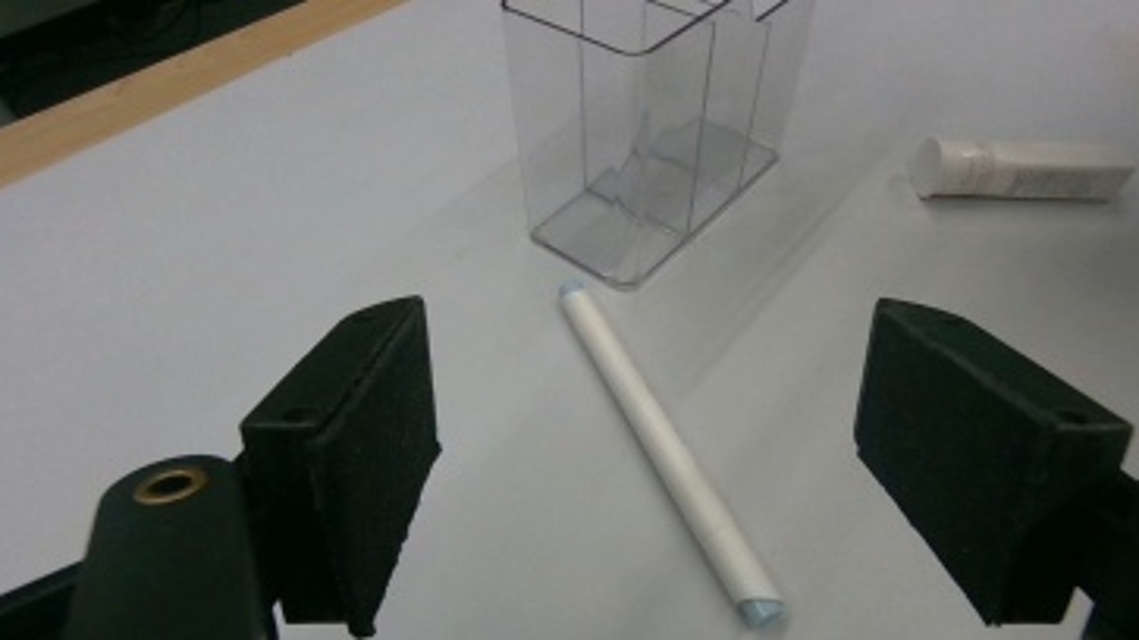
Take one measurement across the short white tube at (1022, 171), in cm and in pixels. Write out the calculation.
Physical span: about 2.3 cm
Edge pixels: (1022, 195), (1023, 142)
Apparent span = sqrt((1023 - 1022)^2 + (195 - 142)^2) = 53 px
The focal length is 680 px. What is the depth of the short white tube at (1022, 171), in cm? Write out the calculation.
Depth = focal length * physical span / apparent span = 680 * 2.3 / 53 = 29.5 cm
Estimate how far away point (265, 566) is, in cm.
7.2
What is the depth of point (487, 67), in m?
0.398
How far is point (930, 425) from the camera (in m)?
0.091
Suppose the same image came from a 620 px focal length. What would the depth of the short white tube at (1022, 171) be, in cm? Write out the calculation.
Depth = focal length * physical span / apparent span = 620 * 2.3 / 53 = 26.9 cm
